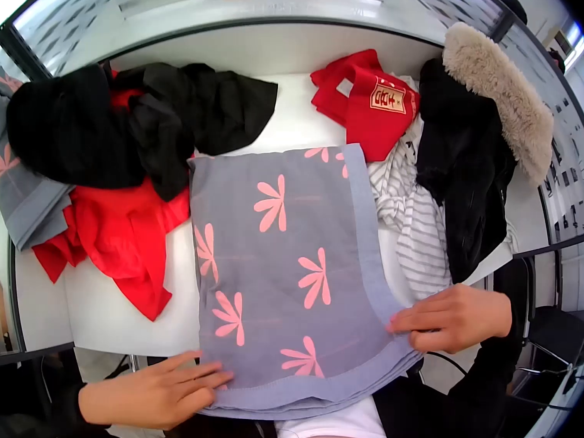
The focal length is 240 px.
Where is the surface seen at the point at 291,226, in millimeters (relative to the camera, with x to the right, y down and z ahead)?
(0, 11, 341)

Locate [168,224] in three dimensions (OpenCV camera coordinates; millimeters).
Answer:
(-182, 10, 320)

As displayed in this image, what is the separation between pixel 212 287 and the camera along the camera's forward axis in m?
0.293

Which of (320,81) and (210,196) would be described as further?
(320,81)

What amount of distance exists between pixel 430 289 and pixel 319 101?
1.265 feet

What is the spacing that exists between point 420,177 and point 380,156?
0.264ft

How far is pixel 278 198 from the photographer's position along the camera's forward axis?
344mm

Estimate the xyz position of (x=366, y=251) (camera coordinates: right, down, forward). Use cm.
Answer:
(11.5, 4.9, 34.9)

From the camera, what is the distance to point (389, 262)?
35.6 centimetres

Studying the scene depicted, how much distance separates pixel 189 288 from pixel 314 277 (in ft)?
0.596

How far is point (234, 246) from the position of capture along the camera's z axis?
1.046ft

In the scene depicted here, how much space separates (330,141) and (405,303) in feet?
0.982

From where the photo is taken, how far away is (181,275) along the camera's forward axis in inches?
12.41

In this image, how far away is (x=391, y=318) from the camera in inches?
9.60

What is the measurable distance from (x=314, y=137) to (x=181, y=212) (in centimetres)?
25.0

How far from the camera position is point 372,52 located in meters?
0.375

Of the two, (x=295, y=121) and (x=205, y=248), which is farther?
(x=295, y=121)

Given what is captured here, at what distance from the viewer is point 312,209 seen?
0.341 meters

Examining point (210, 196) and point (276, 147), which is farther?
point (276, 147)

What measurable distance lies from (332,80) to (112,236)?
46.5 centimetres

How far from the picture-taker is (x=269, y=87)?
0.396 metres
